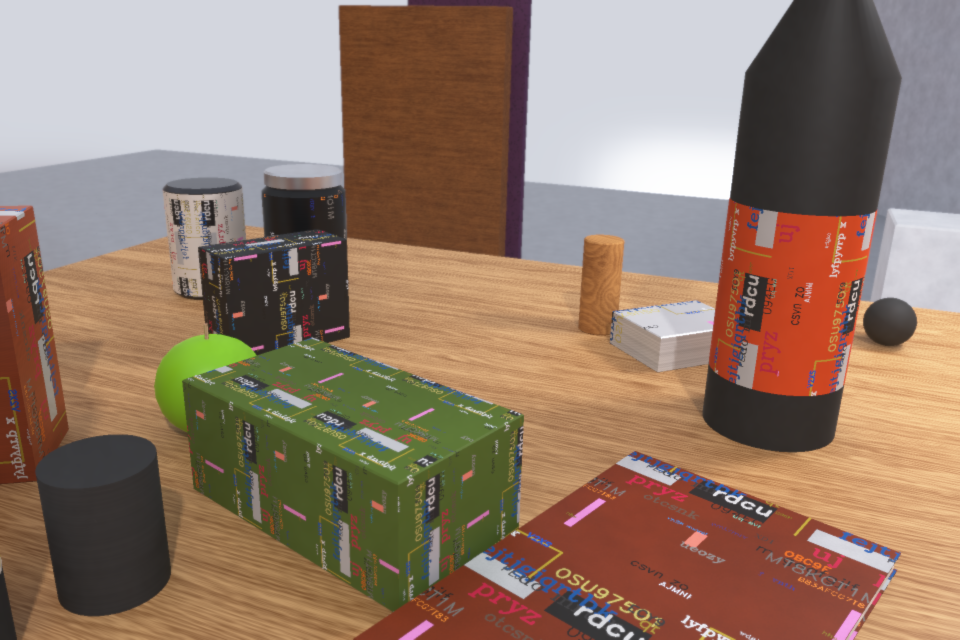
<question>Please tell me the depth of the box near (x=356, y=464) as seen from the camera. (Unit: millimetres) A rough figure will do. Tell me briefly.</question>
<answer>355 mm from the camera.</answer>
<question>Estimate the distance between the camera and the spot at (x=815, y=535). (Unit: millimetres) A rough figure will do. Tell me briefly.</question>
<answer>Looks like 412 mm.</answer>
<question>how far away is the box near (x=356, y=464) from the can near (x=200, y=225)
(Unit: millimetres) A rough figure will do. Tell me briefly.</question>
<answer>That's roughly 482 mm.</answer>
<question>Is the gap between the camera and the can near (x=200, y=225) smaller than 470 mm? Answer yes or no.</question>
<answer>No.</answer>
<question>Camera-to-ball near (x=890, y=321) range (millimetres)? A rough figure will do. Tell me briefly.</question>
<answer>Roughly 688 mm.</answer>
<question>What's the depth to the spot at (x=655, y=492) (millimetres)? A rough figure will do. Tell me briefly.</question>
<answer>448 mm, roughly.</answer>
